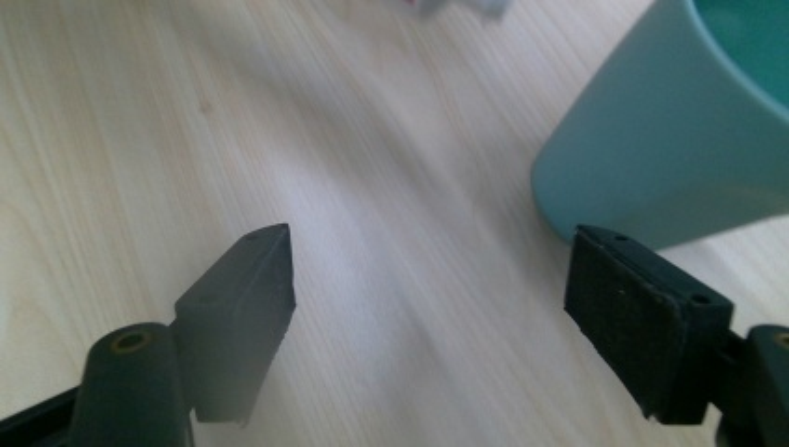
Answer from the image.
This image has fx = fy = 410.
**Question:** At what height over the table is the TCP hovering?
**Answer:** I'd estimate 5.9 centimetres.

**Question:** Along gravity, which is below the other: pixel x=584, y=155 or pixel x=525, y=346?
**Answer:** It's pixel x=525, y=346.

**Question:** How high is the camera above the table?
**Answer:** The camera is at 15.9 centimetres.

